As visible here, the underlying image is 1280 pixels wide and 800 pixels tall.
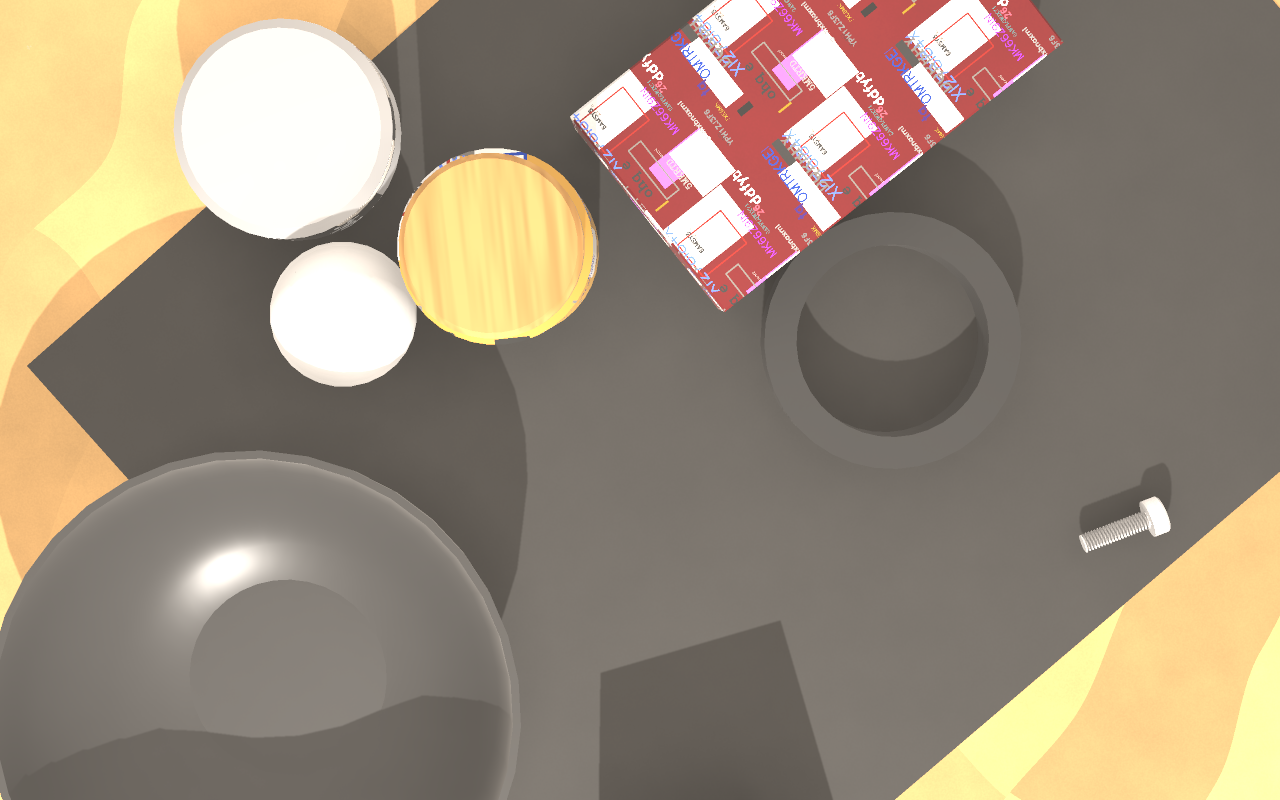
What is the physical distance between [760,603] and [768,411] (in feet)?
0.260

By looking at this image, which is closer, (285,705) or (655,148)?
(655,148)

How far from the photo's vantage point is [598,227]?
770 millimetres

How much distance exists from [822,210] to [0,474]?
1.153ft

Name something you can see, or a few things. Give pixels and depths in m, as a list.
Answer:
- ball [342,314]: 0.715 m
- bowl [255,646]: 0.777 m

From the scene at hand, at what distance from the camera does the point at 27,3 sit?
764 mm

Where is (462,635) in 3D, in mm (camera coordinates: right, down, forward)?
(-71, 94, 754)

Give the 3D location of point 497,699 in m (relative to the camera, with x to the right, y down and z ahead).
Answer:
(-0.055, 0.116, 0.738)

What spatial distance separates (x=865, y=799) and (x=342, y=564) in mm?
236

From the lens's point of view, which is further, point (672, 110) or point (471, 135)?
point (471, 135)

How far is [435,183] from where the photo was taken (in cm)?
64.5

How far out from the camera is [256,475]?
73.5 cm

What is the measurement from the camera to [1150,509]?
764 mm

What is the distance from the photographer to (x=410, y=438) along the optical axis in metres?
0.775

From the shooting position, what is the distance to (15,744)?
0.722 m

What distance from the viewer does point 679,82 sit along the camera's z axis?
2.314 ft

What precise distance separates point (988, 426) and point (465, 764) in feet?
0.824
